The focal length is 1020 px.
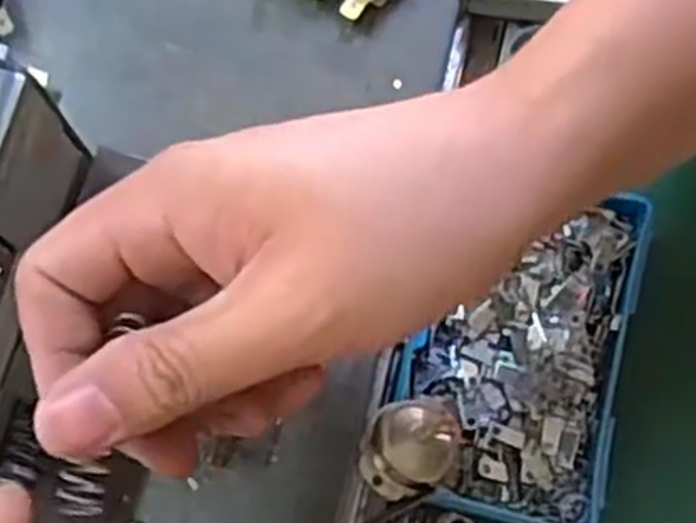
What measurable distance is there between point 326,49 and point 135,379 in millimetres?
170

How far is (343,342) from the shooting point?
214mm

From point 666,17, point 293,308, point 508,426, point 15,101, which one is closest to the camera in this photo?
point 293,308

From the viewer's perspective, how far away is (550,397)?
0.342m

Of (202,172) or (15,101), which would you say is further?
(15,101)

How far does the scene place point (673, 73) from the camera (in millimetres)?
237

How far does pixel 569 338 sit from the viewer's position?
1.137 feet

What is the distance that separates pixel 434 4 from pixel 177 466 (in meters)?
0.193

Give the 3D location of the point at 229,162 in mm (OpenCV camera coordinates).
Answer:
(-26, -21, 219)

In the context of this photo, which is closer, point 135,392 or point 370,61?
point 135,392

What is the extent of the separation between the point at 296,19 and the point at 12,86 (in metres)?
0.117

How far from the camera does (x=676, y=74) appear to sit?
0.238m

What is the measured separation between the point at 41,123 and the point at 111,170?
0.040m

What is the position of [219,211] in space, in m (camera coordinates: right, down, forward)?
(-0.027, -0.011, 0.216)

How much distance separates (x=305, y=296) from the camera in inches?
8.14

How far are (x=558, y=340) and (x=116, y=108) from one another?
169 millimetres

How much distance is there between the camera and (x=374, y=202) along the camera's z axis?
0.215m

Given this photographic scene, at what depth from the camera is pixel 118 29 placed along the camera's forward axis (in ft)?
1.146

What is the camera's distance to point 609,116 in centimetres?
22.7

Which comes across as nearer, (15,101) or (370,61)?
(15,101)

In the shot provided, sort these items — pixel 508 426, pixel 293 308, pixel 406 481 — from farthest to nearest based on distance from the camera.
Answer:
pixel 508 426 → pixel 406 481 → pixel 293 308

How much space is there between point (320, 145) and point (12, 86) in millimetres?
91

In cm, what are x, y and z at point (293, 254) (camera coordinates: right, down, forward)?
(-1.1, -0.1, 20.9)
